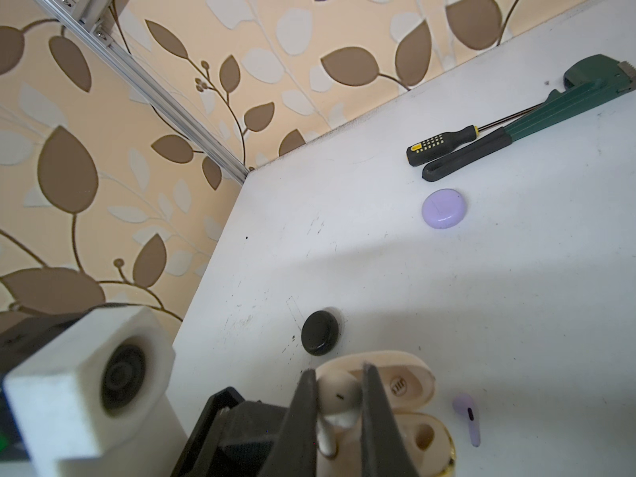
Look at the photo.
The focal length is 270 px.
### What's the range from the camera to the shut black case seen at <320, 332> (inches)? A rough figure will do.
around 12in

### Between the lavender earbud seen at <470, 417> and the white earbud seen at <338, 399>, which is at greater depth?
the lavender earbud

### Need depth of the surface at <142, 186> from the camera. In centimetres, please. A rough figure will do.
around 62cm

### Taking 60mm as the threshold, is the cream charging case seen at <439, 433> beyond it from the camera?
yes

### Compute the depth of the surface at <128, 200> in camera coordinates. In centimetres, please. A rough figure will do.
around 59cm

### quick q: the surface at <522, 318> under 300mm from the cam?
yes

